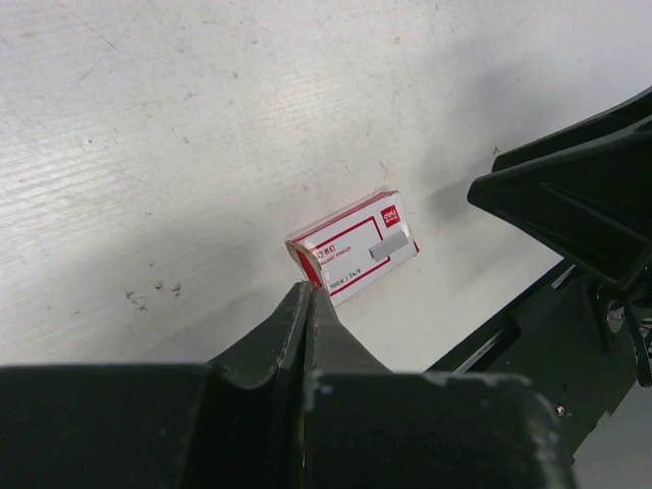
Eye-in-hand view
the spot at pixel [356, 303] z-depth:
22.2 cm
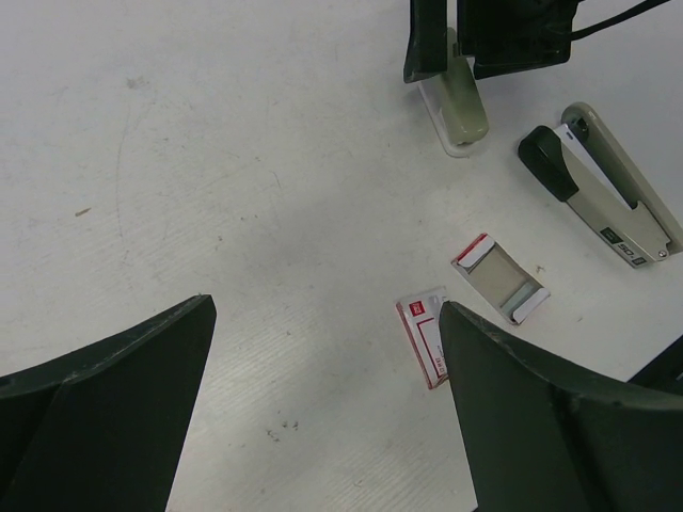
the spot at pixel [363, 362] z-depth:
31.1 cm
